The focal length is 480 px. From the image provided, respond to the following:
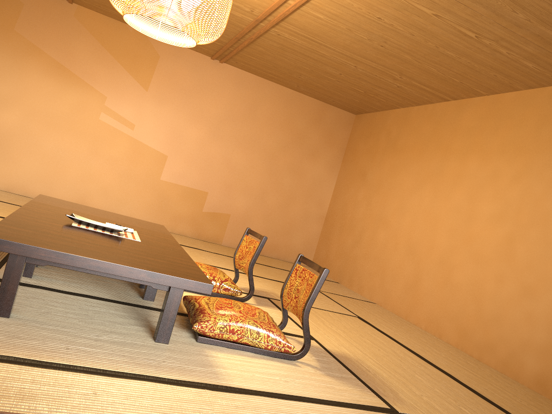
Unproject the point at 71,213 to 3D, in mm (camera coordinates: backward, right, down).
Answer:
(-3212, -1375, -19)

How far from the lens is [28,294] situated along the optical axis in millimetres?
2465

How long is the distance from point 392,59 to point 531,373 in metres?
3.06

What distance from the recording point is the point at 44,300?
8.01ft

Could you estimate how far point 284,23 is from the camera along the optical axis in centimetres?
462

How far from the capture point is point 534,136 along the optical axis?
426 cm

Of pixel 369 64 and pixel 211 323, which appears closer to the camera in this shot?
pixel 211 323

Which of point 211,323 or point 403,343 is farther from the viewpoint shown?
point 403,343

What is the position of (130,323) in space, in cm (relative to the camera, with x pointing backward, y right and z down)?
(-248, -76, 56)

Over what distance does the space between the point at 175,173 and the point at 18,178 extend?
1.95m

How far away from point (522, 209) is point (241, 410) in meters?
3.36

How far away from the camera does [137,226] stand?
3.58 m

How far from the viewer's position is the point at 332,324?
3.90 meters

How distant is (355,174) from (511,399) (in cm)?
426

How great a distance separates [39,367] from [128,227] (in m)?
1.72

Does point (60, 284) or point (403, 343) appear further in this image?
point (403, 343)

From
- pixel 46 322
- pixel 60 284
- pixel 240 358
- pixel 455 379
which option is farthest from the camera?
pixel 455 379

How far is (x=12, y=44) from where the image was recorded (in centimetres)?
581

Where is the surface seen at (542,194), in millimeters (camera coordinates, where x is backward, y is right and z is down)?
(-4031, 2244, -183)

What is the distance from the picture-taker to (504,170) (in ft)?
14.7

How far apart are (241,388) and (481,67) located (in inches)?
142

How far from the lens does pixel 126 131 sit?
6.38m

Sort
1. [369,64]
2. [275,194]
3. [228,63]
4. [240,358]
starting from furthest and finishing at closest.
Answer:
[275,194], [228,63], [369,64], [240,358]
